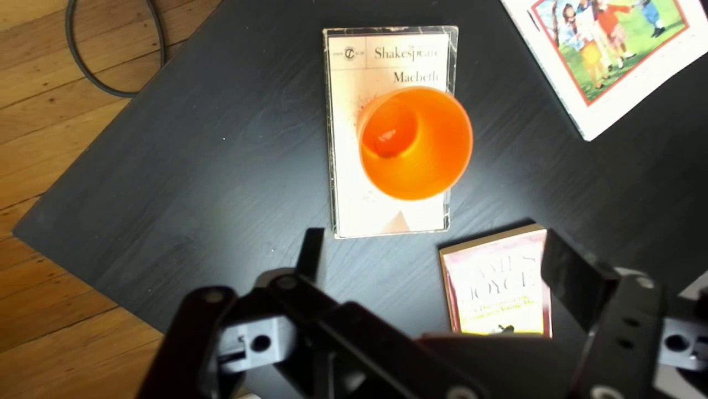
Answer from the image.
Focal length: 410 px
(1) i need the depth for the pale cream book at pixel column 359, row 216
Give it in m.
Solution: 0.369
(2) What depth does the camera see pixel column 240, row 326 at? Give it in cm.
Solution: 10.7
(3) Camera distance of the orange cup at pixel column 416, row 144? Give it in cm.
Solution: 34.7
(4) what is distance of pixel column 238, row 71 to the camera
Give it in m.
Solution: 0.326
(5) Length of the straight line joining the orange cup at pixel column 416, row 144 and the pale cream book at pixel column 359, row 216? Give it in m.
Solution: 0.082
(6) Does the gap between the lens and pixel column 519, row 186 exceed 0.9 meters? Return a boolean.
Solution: False
